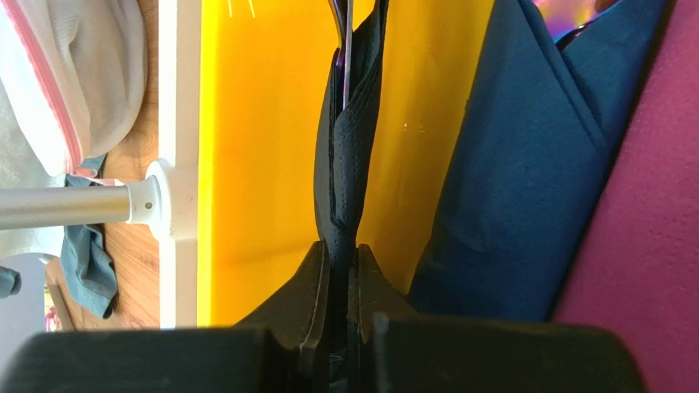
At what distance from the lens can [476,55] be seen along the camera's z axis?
0.14 meters

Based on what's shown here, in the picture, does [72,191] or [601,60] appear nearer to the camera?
[601,60]

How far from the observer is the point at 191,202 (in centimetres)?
26.7

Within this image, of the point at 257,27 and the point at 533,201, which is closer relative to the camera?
the point at 533,201

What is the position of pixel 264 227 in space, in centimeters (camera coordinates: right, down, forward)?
(-3.3, 1.2, 15.9)

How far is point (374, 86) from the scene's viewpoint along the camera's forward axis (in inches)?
4.52

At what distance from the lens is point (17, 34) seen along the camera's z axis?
0.26 m

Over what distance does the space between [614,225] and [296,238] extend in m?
0.11

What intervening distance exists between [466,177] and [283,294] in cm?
5.9

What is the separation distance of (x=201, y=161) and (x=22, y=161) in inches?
16.80

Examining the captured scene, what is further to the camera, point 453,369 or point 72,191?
point 72,191

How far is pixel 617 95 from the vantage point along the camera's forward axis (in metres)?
0.08

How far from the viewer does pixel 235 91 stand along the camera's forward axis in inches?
5.51

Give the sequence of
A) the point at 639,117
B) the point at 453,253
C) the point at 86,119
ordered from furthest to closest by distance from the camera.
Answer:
the point at 86,119 > the point at 453,253 > the point at 639,117

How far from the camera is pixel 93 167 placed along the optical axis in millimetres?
453

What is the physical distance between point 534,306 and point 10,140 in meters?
0.51

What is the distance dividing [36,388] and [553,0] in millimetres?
110

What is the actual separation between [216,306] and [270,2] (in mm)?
112

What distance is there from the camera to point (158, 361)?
31 millimetres

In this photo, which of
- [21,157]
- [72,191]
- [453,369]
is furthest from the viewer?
[21,157]

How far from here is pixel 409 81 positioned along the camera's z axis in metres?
0.15

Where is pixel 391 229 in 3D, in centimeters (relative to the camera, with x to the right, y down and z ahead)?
(1.6, 1.3, 15.9)

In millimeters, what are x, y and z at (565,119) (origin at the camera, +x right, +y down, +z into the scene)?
(48, -17, 92)
